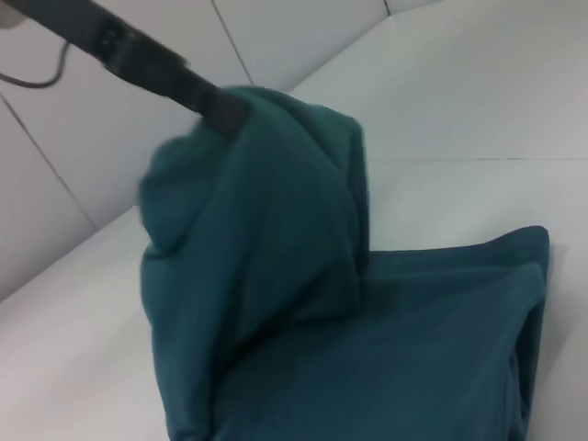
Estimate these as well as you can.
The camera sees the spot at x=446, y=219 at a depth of 50.0 centimeters.
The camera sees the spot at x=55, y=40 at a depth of 90.2 centimeters.
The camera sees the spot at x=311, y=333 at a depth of 41.1 centimeters.
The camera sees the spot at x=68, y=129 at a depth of 93.0 centimeters.
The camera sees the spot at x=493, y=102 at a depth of 66.2 centimeters.
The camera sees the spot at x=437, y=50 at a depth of 92.8 centimeters.
